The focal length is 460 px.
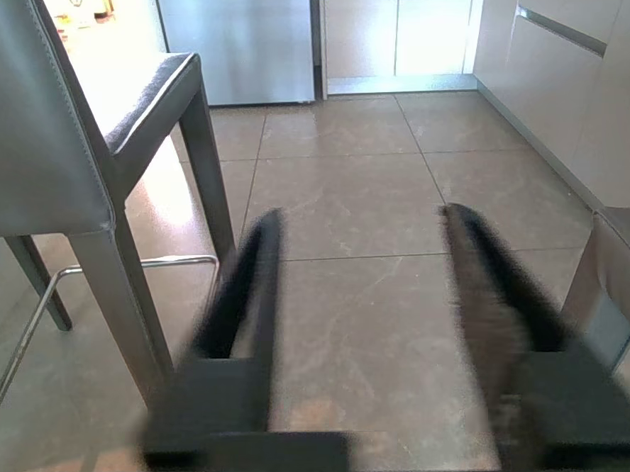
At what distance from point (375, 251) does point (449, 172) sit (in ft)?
1.64

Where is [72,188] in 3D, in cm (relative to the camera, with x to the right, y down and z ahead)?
(-17.8, -3.5, 33.8)

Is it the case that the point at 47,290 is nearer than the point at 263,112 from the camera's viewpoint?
Yes

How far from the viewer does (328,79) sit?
208.9 cm

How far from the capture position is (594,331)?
33.1 centimetres

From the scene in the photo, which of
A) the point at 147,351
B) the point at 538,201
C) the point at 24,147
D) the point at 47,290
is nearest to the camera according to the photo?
the point at 24,147

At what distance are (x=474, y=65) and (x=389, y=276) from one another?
140.2 cm

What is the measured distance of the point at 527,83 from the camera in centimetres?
152.4

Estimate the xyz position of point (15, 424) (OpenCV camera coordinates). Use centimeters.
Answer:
(-53.2, 33.7, 81.7)

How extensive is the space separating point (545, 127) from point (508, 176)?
0.19 meters

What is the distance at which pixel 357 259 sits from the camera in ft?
3.80

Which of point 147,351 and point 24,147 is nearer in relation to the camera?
point 24,147

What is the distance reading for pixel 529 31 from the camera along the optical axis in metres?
1.47

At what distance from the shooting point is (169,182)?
1.52m

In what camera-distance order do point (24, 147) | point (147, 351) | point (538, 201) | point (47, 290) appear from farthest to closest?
1. point (538, 201)
2. point (47, 290)
3. point (147, 351)
4. point (24, 147)

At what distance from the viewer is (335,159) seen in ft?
5.34

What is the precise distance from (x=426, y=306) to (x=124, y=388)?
0.64 m

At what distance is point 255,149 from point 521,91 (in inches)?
38.82

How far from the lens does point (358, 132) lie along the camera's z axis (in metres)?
1.80

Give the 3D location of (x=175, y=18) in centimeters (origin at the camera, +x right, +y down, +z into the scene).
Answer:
(-56.9, -88.9, 186.2)

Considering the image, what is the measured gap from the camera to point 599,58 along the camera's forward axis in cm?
111.2

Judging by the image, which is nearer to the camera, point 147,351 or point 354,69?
point 147,351

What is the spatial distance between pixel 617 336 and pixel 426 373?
573mm
